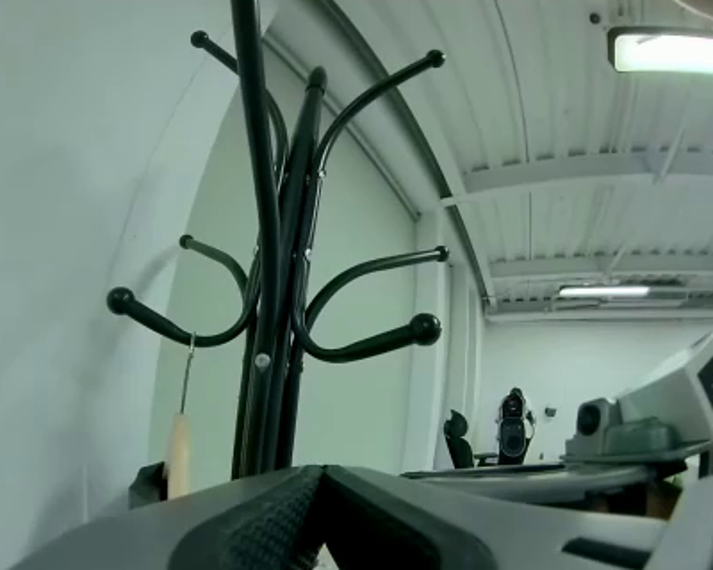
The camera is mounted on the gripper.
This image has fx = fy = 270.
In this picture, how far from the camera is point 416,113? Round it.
Roughly 55 in.

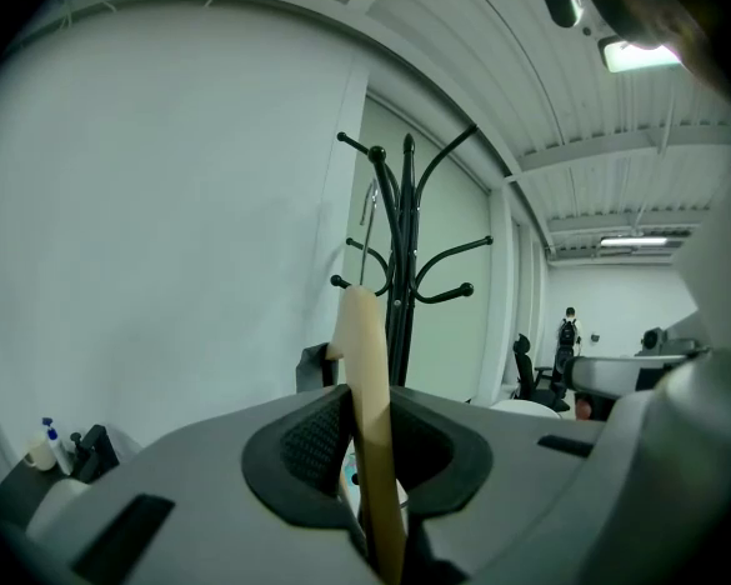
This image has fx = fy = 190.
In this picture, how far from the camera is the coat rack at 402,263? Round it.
Roughly 13 in.

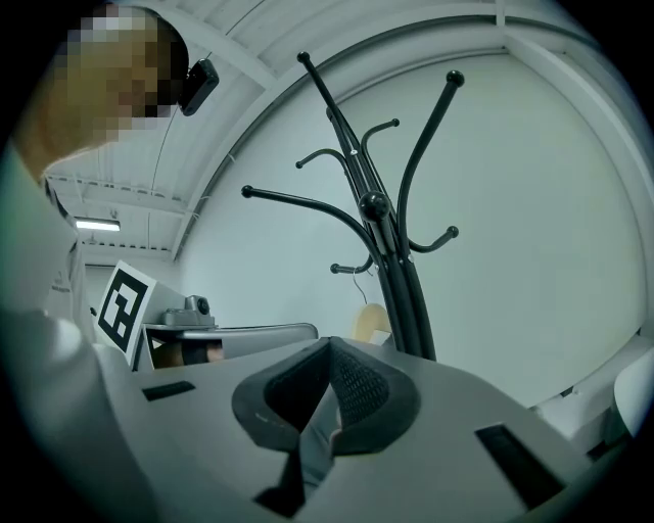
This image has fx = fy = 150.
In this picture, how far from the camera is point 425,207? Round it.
Roughly 20 in.

